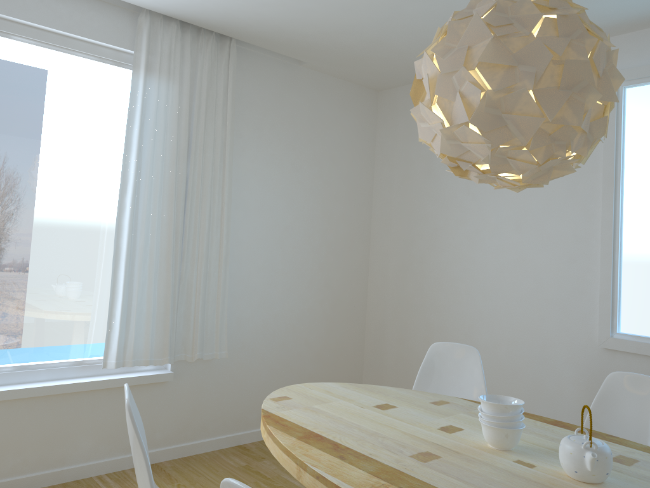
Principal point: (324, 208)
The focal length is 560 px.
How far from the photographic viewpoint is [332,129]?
14.4ft

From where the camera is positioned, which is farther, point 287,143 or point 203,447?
point 287,143

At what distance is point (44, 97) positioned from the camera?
3.12 metres

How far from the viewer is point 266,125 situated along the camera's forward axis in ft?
13.1

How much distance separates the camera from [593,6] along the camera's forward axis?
2.94m

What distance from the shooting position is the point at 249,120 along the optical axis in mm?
3895

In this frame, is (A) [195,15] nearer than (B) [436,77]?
No

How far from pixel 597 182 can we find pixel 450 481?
7.59 ft

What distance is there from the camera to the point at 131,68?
11.3ft

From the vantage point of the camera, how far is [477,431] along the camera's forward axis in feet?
6.78

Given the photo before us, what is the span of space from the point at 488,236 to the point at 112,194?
2441 millimetres

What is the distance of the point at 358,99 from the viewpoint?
15.0 ft

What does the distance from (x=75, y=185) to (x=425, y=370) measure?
2216 millimetres

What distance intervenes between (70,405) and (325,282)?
6.37 feet

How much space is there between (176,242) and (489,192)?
2093 millimetres

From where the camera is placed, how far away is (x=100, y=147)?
332cm

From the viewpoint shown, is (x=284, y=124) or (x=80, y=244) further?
(x=284, y=124)

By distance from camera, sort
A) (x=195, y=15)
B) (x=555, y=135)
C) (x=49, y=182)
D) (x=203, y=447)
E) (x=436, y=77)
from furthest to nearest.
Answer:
1. (x=203, y=447)
2. (x=195, y=15)
3. (x=49, y=182)
4. (x=436, y=77)
5. (x=555, y=135)

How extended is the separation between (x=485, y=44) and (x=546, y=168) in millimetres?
413

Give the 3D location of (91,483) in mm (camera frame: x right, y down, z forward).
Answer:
(-1284, 1506, 3083)

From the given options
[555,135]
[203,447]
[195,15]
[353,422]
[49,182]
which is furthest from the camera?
[203,447]

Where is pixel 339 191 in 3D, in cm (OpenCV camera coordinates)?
(11, -13, 444)

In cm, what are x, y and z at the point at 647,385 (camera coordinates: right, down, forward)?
(138, 76, 240)
